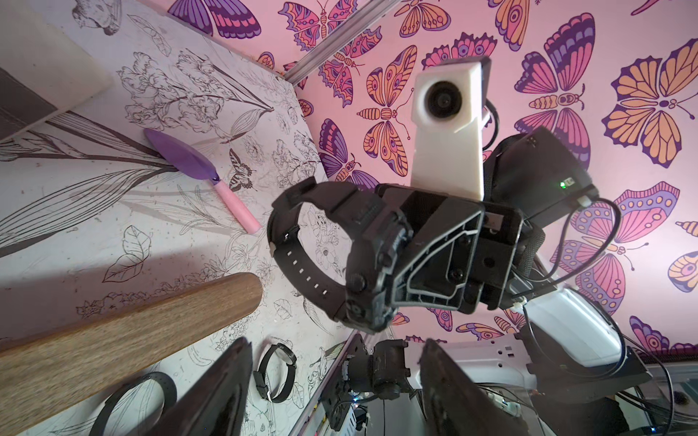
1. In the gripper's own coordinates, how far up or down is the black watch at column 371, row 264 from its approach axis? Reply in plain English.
The up/down offset of the black watch at column 371, row 264 from the tool axis, in the gripper frame, is 2.5 centimetres up.
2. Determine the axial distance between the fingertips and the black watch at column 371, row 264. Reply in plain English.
To be level with the black watch at column 371, row 264, the gripper must still advance 1.9 centimetres.
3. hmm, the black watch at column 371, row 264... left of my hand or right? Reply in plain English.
For alignment with the black watch at column 371, row 264, the direction of travel is right.
